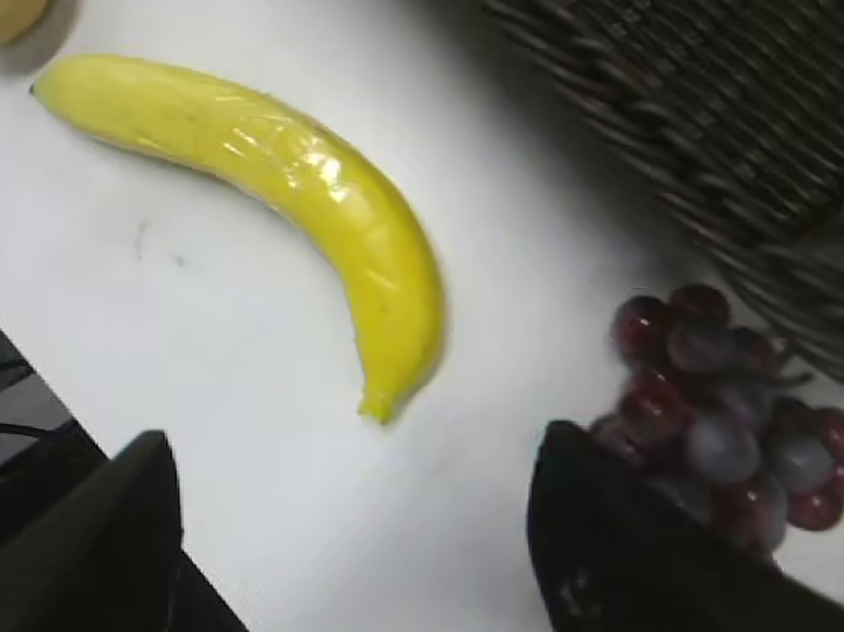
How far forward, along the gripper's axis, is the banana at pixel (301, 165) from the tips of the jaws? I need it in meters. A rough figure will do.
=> 0.14 m
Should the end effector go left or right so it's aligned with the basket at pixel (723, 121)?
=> right
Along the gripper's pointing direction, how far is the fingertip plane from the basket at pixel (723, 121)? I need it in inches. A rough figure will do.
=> 6 in
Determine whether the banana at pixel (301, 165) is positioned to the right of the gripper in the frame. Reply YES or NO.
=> NO
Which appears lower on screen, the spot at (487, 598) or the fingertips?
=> the spot at (487, 598)
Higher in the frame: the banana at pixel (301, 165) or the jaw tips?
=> the banana at pixel (301, 165)
